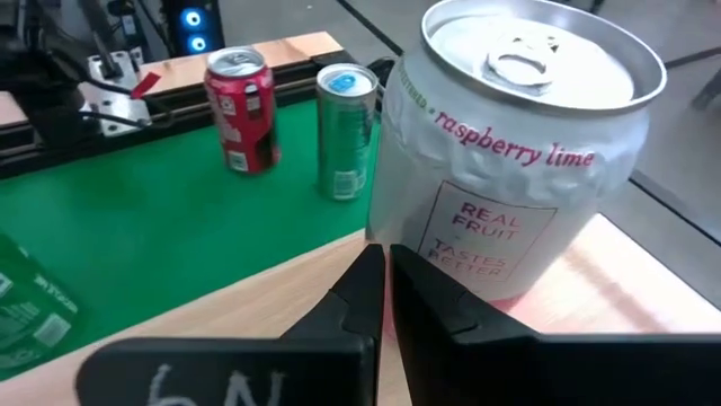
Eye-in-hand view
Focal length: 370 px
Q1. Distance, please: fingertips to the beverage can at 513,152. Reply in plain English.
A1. Distance from the fingertips to the beverage can at 513,152: 1.8 inches.

